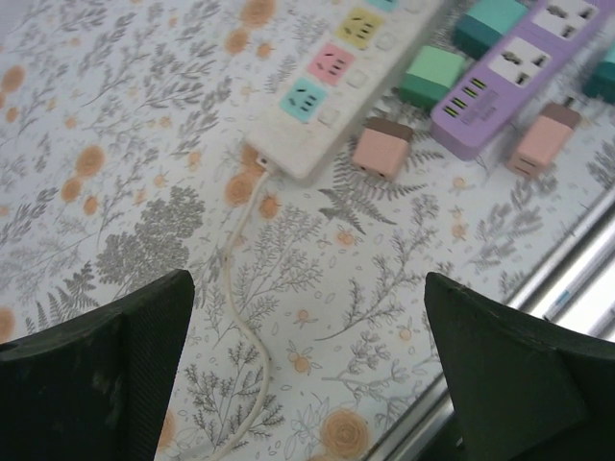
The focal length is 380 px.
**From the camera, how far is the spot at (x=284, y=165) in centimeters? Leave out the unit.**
33.7

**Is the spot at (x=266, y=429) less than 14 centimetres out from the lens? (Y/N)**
N

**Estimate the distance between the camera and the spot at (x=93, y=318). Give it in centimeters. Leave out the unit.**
9.4

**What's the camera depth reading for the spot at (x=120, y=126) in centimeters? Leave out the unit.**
44.2

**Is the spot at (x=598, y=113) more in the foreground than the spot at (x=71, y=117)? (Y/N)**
Y

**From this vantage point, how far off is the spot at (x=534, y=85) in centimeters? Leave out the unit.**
29.0

